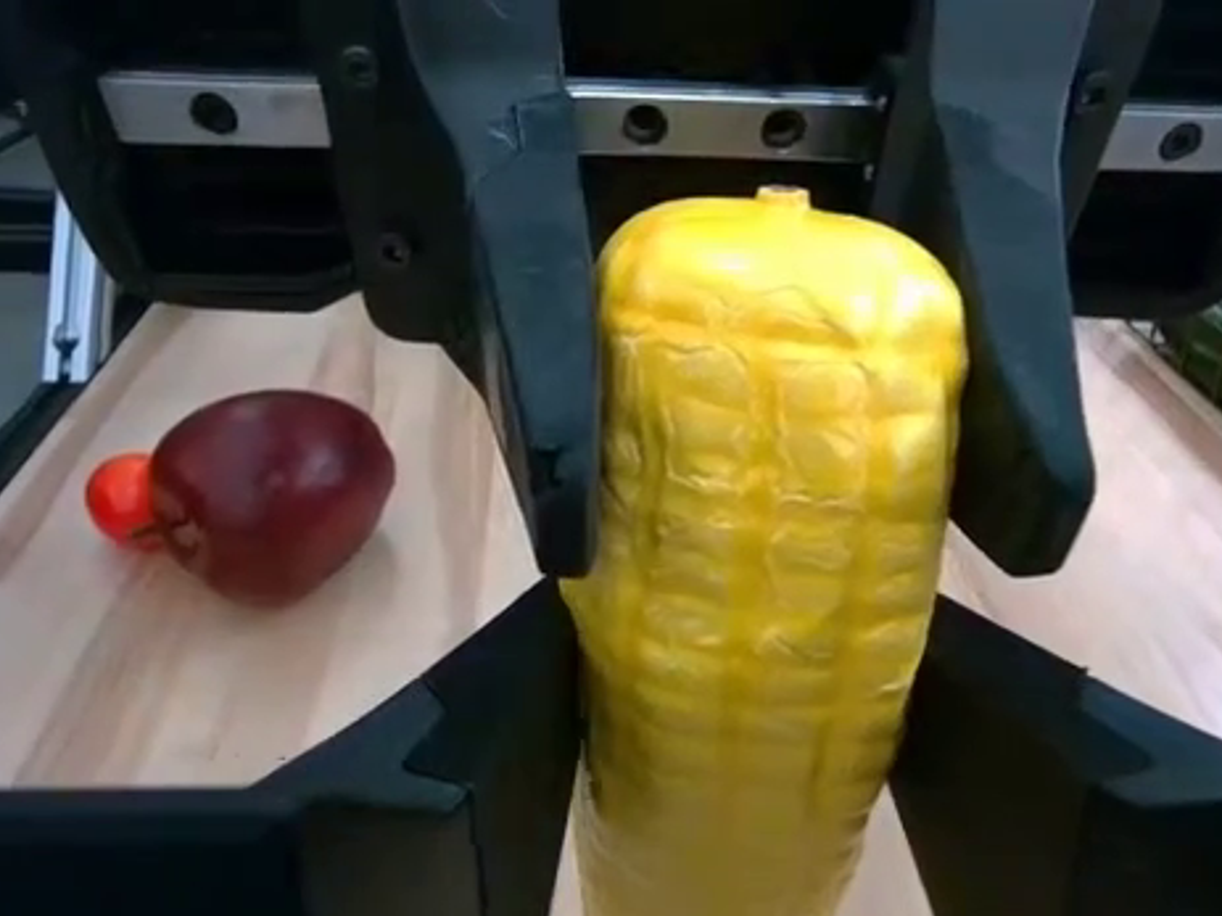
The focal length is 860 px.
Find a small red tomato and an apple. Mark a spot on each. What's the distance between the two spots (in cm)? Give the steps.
Small red tomato: pixel (117, 489), depth ~ 29.4 cm
Apple: pixel (270, 463), depth ~ 27.1 cm
Offset in the image plane ~ 6.5 cm
Depth offset = 29.4 - 27.1 = 2.3 cm
Distance = sqrt(offset in the image plane**2 + depth offset**2) = sqrt(6.5**2 + 2.3**2) = 6.9 cm
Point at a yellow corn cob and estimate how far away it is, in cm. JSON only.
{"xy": [779, 304], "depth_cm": 6.8}
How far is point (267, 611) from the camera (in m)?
0.29
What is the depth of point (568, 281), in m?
0.07
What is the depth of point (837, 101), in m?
0.12
